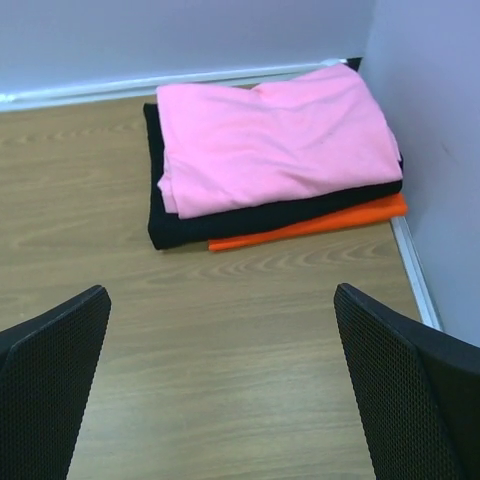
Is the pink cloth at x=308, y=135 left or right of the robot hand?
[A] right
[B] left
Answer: A
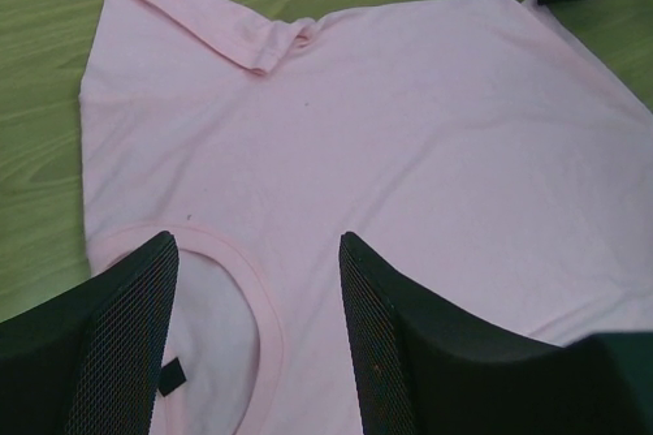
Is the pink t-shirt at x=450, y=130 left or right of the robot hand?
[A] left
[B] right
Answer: B
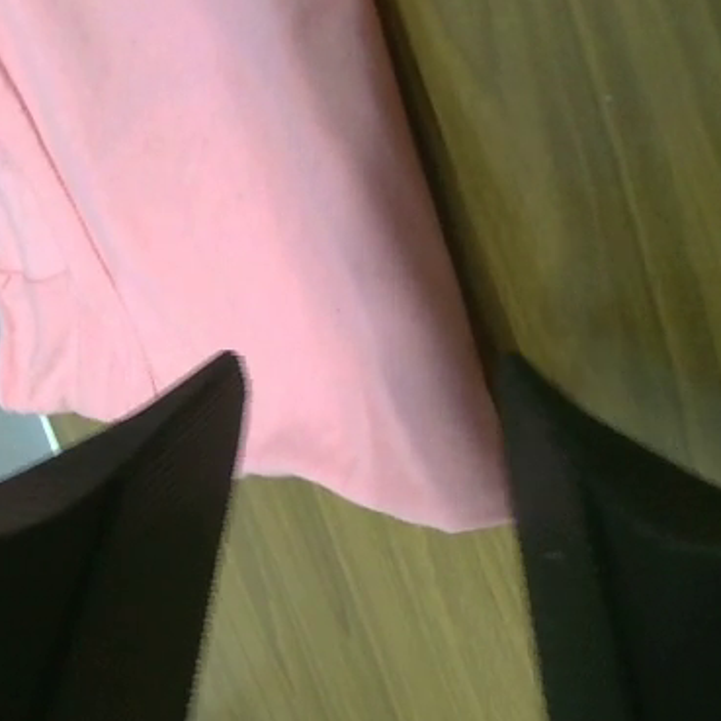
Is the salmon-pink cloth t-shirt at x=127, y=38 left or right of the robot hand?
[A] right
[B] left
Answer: B
